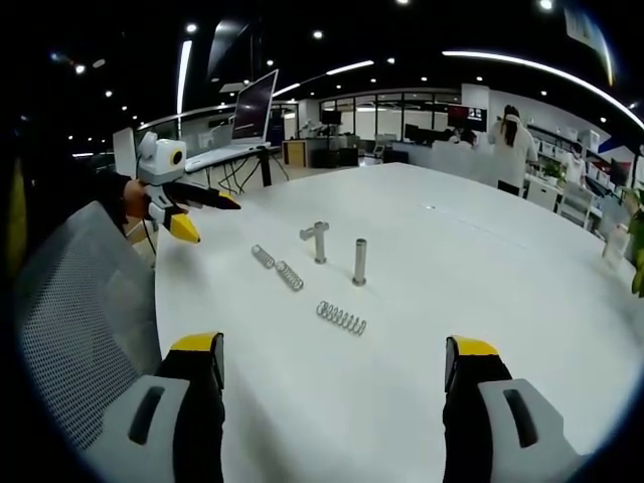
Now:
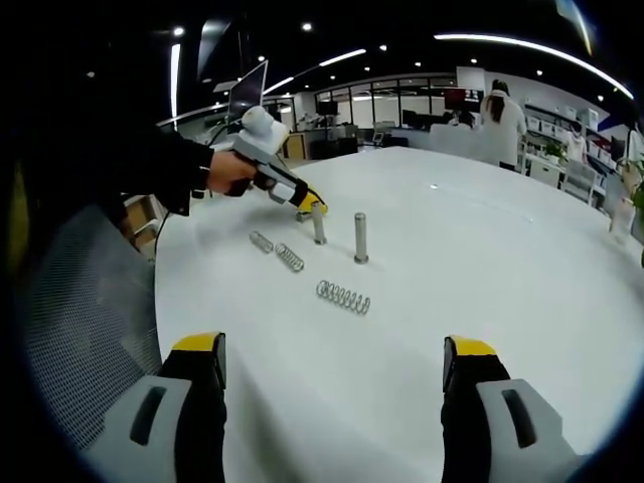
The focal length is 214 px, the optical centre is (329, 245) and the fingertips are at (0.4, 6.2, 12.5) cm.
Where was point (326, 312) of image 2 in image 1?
[323, 332]
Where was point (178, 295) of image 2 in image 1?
[179, 306]
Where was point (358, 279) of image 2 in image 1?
[356, 301]
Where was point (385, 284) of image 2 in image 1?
[382, 306]
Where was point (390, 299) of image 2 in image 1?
[387, 321]
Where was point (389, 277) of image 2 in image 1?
[386, 299]
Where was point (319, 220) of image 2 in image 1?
[321, 240]
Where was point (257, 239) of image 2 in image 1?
[258, 254]
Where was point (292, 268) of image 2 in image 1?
[291, 287]
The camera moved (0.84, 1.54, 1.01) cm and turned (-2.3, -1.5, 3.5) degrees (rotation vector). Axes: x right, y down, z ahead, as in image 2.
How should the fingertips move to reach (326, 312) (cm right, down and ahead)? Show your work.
In image 1: (323, 332)
Lens distortion: too large to triangulate
Estimated depth: about 18.8 cm
Right of the camera: about -0.3 cm
Down from the camera: about 6.1 cm
Offset = (right, down, depth) - fingertips = (-0.3, 6.1, 18.8) - (0.4, 6.2, 12.5) = (-0.7, -0.1, 6.3) cm
If I closed now, would that point be between the fingertips? no
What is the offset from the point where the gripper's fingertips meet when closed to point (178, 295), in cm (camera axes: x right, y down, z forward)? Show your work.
In image 1: (179, 306)
Lens distortion: large, but it has little effect on this depth
With the camera's turn undone = (179, 306) rotated by (2.3, 1.5, -3.5) degrees = (192, 304)
Shift in x = 192 - 178 = 14 px
Pixels from centre = 192 - 329 = -137 px
Depth = (focal length * move right - pixels from centre * move ahead) / shift = (214 * 0.84 - (-137) * 1.01) / 14 = (179.76 - (-138.37)) / 14 = 318.13 / 14 = 22.7 cm
Right of the camera: about -20.1 cm
Down from the camera: about 6.6 cm
Offset = (right, down, depth) - fingertips = (-20.1, 6.6, 22.7) - (0.4, 6.2, 12.5) = (-20.5, 0.4, 10.2) cm
If I closed now, would that point be between the fingertips? no
